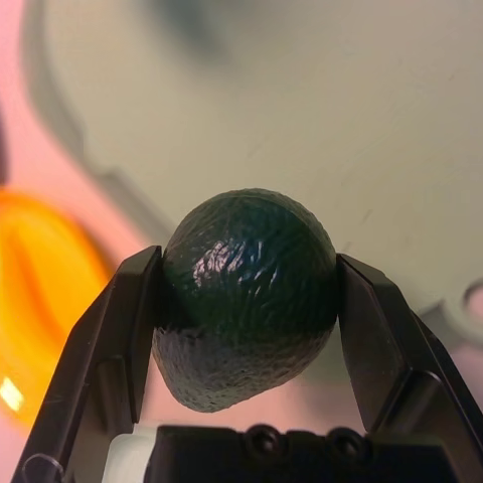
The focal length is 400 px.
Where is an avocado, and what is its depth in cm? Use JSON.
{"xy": [249, 307], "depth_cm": 10.2}
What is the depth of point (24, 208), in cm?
29.1
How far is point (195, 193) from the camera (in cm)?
23.1
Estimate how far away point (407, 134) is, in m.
0.17
